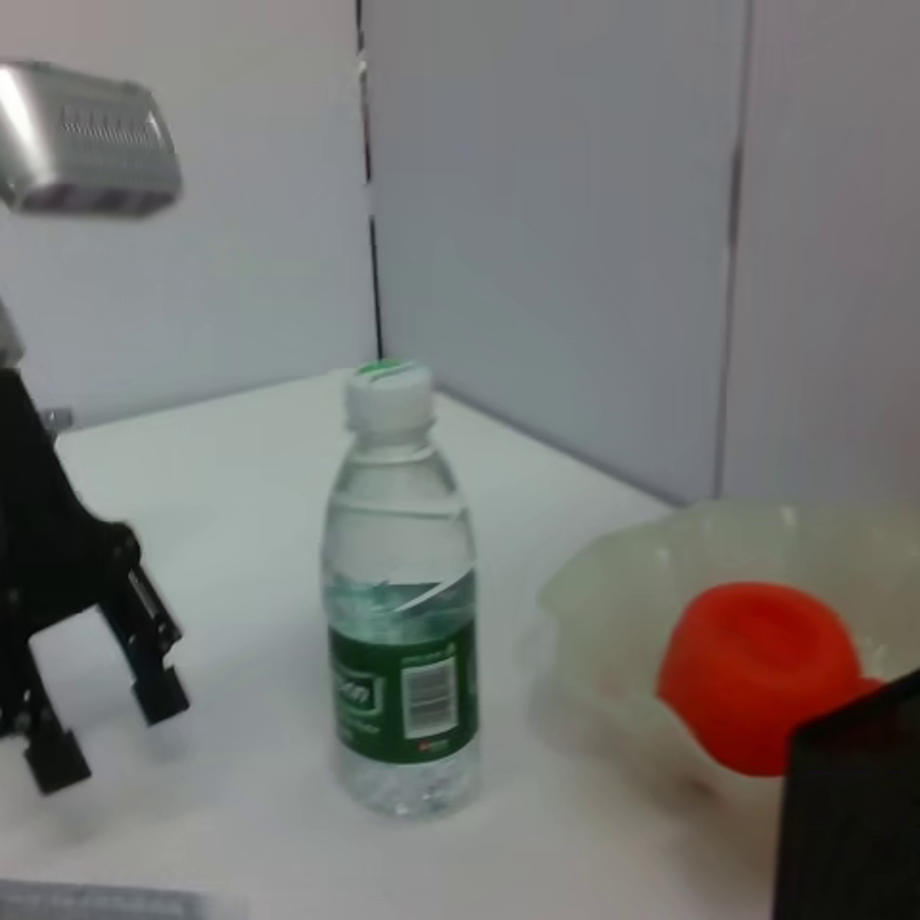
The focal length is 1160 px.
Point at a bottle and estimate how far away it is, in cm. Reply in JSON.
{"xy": [397, 560], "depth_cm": 42.3}
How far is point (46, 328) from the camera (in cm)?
88.8
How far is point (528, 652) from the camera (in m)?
0.573
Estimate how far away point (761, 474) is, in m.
0.643
